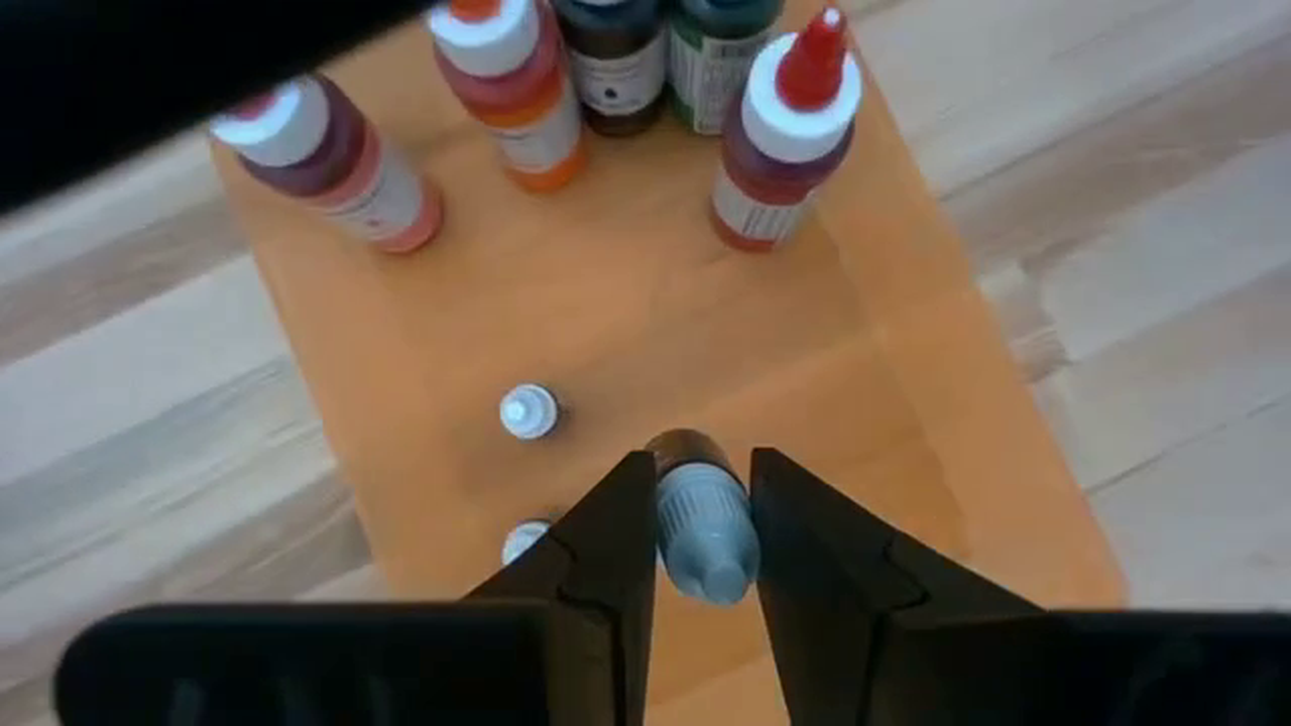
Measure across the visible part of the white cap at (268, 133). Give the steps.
Actual span ≈ 2.5 cm
Edge pixels: (236, 149), (328, 104)
Span in pixels = √((328 − 236)² + (149 − 104)²) = 102 px
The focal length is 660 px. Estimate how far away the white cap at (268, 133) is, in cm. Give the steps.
Distance = focal length × actual span / span in pixels = 660 × 2.5 / 102 = 16.2 cm
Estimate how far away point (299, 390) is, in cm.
25.2
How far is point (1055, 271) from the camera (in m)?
0.245
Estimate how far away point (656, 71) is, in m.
0.212
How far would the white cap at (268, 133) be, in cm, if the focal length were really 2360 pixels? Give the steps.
Distance = focal length × actual span / span in pixels = 2360 × 2.5 / 102 = 57.8 cm
